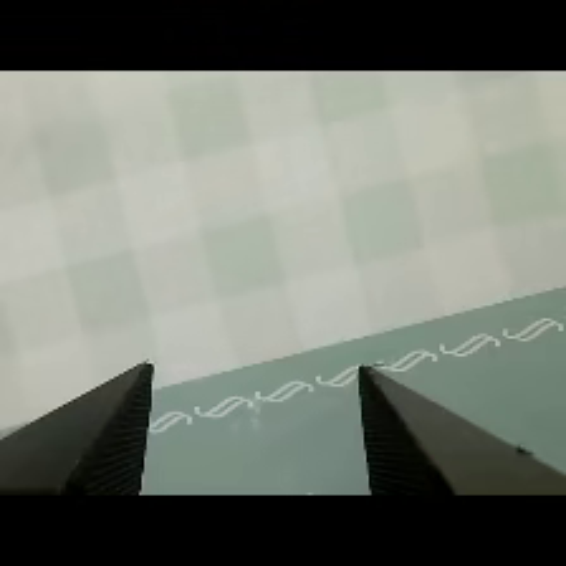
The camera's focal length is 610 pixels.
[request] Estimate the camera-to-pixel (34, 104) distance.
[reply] ~33.3 centimetres
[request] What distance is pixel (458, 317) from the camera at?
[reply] ~32.6 centimetres
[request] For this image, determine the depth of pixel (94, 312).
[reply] ~33.2 centimetres
